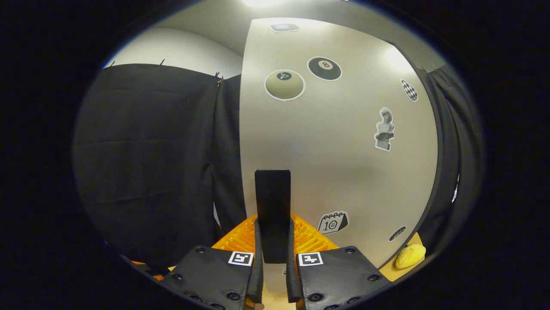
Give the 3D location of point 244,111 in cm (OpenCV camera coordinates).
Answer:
(-3.7, -6.2, 14.8)

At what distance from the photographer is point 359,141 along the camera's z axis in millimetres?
154

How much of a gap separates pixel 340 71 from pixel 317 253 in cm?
23.8

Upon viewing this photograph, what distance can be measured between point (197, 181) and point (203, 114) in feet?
1.520

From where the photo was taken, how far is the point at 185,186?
2.054 ft

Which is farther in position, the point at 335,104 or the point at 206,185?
the point at 206,185

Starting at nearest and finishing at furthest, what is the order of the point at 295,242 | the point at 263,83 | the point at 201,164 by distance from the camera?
the point at 295,242
the point at 263,83
the point at 201,164

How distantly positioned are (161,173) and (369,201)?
797mm

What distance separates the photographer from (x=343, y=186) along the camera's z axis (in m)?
0.157

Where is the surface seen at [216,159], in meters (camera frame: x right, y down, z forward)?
(-0.383, 0.005, 0.825)

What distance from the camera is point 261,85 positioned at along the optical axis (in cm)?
14.6

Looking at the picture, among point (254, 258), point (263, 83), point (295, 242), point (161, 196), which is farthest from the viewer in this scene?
point (161, 196)

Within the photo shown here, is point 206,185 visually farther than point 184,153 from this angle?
Yes

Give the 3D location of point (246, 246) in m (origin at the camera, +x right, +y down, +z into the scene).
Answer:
(-0.022, 0.074, 0.081)

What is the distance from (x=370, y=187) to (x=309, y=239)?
0.131 meters

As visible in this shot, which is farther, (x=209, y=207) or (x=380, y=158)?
(x=209, y=207)

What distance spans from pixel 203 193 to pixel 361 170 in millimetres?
817

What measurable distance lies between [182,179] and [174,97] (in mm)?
530

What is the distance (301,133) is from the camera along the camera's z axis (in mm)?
152

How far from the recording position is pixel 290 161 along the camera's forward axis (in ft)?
0.499

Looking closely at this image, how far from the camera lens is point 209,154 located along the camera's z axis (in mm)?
796

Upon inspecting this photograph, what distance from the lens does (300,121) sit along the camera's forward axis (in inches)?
5.95

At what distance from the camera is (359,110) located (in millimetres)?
152
